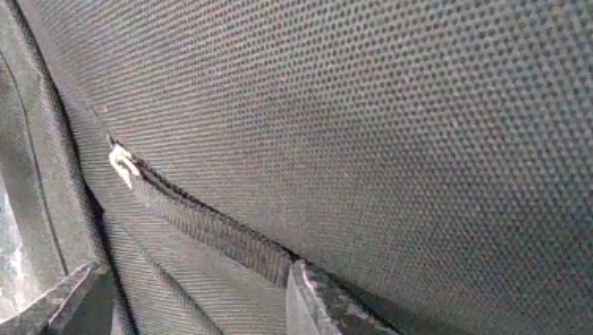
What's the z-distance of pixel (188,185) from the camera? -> about 160 millimetres
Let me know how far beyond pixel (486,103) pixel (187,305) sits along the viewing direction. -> about 100 millimetres
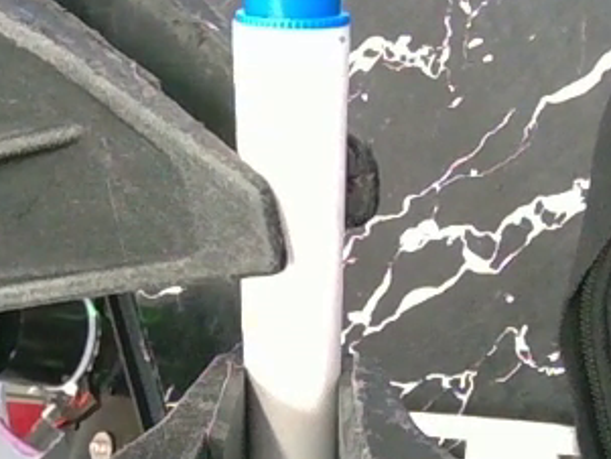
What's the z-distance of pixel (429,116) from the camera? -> about 413 millimetres
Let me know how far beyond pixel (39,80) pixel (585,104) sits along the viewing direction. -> about 230 millimetres
